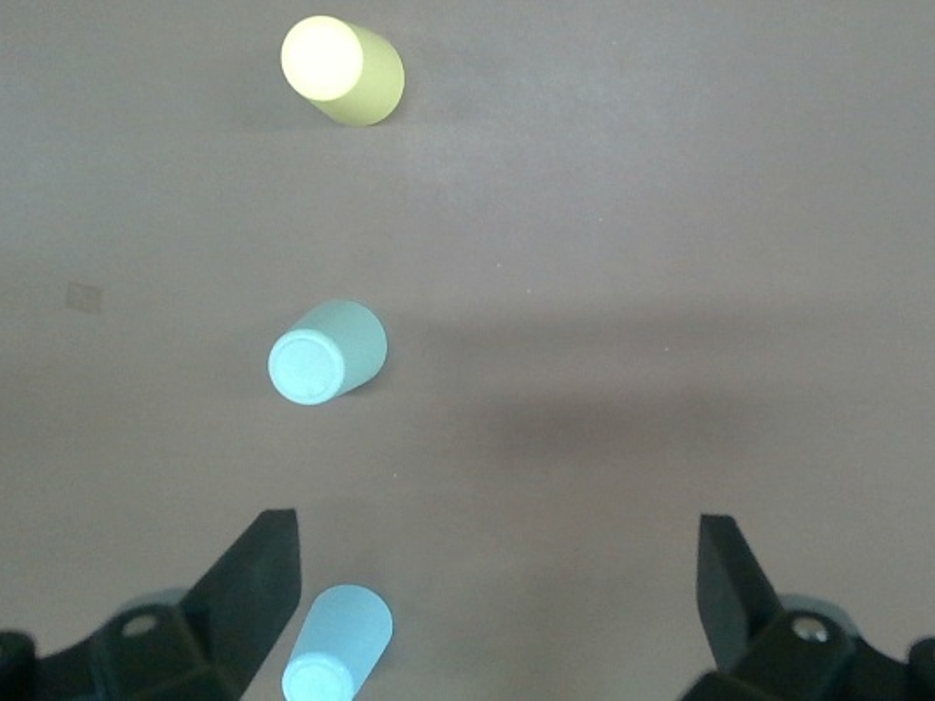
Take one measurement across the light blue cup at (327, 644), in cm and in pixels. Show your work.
Actual size ≈ 6.6 cm
Endpoints: (299, 632), (373, 664)
Size in pixels = √((373 − 299)² + (664 − 632)²) = 81 px
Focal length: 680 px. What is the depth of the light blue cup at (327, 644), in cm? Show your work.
Distance = focal length × actual size / size in pixels = 680 × 6.6 / 81 = 55.4 cm
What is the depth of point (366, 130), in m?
0.548
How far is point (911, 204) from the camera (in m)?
0.544
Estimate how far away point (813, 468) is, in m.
0.574
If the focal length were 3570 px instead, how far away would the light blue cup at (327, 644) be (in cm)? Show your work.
Distance = focal length × actual size / size in pixels = 3570 × 6.6 / 81 = 290.9 cm
